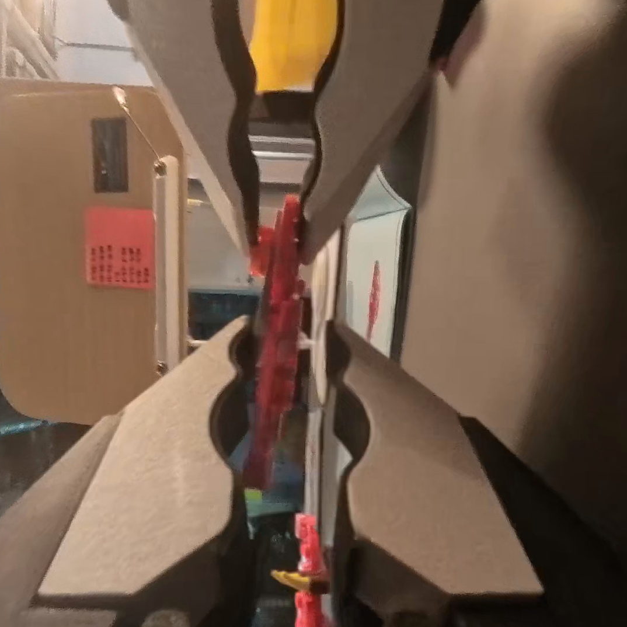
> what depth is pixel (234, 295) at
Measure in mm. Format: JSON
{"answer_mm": 4387}
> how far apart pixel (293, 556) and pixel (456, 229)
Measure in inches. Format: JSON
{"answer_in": 161.2}
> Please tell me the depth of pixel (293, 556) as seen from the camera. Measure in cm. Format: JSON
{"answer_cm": 368.3}
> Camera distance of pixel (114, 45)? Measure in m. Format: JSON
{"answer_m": 4.978}
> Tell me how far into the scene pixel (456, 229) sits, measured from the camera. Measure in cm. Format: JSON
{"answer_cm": 16.7}
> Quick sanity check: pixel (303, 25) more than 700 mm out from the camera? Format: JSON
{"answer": false}
